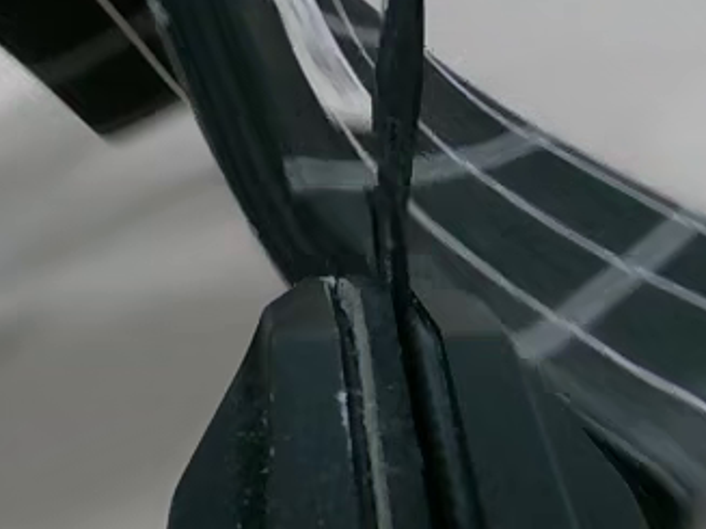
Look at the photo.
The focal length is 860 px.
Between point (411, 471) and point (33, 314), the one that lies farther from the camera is point (33, 314).
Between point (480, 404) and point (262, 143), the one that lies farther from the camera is point (262, 143).
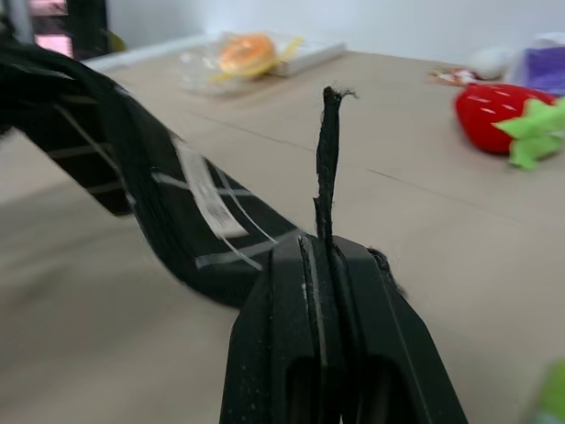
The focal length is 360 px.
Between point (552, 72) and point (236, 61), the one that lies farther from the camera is point (236, 61).
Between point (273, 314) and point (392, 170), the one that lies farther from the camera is point (392, 170).
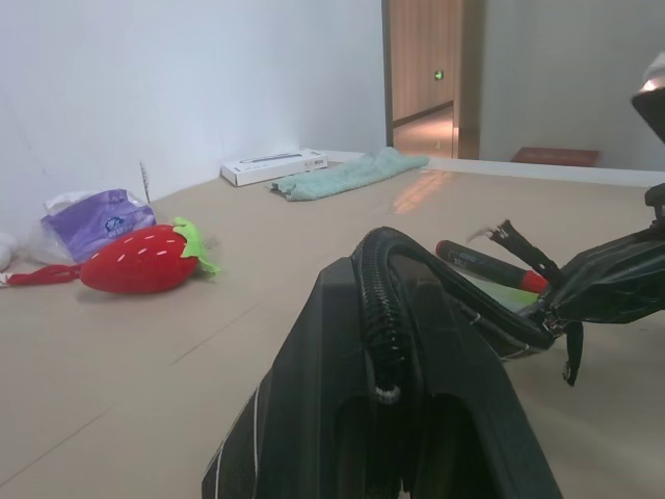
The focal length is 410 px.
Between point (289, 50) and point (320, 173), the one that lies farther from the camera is point (289, 50).
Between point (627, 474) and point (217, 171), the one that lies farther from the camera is point (217, 171).
